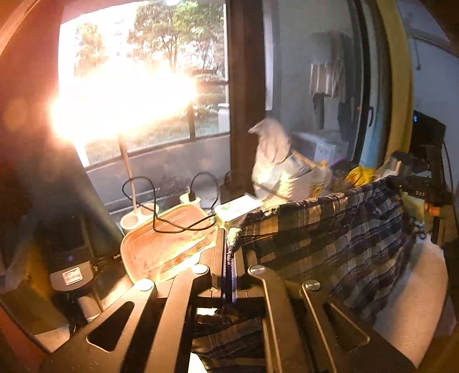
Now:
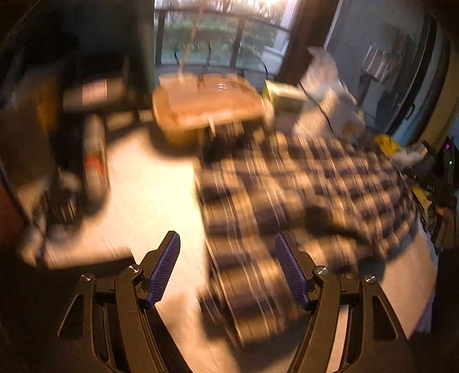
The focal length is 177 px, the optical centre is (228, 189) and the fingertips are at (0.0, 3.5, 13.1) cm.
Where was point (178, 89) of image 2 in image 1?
[138, 236]
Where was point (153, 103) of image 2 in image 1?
[123, 258]
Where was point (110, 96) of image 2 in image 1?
[86, 277]
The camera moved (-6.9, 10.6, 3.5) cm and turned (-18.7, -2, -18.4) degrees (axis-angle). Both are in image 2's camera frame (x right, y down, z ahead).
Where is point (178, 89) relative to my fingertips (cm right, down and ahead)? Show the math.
Same point in image 1: (138, 236)
Lens distortion: too large to triangulate
Depth ≈ 23.8 cm
Right of the camera ≈ -7.9 cm
Down from the camera ≈ -15.7 cm
Offset = (right, down, depth) - fingertips = (-7.9, -15.7, 23.8) - (0.0, 3.5, 13.1) = (-7.9, -19.2, 10.7) cm
Between the fingers? no
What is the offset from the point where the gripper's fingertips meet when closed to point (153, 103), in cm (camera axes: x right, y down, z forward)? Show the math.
Same point in image 1: (123, 258)
Lens distortion: too large to triangulate
Depth ≈ 22.2 cm
Right of the camera ≈ -11.1 cm
Down from the camera ≈ -12.8 cm
Offset = (right, down, depth) - fingertips = (-11.1, -12.8, 22.2) - (0.0, 3.5, 13.1) = (-11.1, -16.3, 9.1) cm
Between the fingers? no
